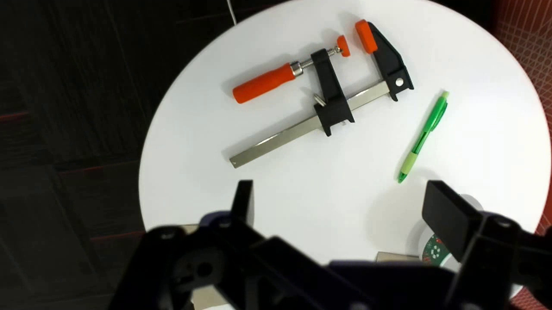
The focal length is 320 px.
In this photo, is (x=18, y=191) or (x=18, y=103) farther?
(x=18, y=191)

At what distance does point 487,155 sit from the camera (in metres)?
0.436

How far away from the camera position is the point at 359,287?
8.1cm

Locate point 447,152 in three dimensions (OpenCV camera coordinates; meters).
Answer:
(0.233, -0.005, 0.437)

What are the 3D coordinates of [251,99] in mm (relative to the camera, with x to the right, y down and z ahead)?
(-35, -74, 410)

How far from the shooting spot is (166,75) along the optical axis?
44.26 inches

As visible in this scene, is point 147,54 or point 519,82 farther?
point 147,54

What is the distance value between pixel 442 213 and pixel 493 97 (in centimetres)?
34.6

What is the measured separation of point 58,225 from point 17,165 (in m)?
0.294

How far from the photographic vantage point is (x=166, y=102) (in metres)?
0.417

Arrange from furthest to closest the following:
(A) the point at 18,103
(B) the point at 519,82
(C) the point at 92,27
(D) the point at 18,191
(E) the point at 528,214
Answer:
1. (D) the point at 18,191
2. (A) the point at 18,103
3. (C) the point at 92,27
4. (E) the point at 528,214
5. (B) the point at 519,82

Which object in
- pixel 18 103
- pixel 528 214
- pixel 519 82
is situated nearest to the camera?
pixel 519 82

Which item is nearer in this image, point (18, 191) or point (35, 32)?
point (35, 32)

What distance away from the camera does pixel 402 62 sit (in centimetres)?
37.5

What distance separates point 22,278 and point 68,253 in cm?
28.3

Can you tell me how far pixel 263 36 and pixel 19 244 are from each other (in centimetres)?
159.2

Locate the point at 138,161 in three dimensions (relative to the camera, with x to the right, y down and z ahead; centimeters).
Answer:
(-55.3, 2.0, 124.8)

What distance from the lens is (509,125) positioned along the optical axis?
0.420m

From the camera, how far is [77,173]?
1263mm

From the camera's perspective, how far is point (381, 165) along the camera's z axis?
0.446m

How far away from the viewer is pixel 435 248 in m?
0.420

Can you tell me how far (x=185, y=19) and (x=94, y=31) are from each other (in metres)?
0.312

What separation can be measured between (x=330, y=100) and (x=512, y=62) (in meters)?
0.226
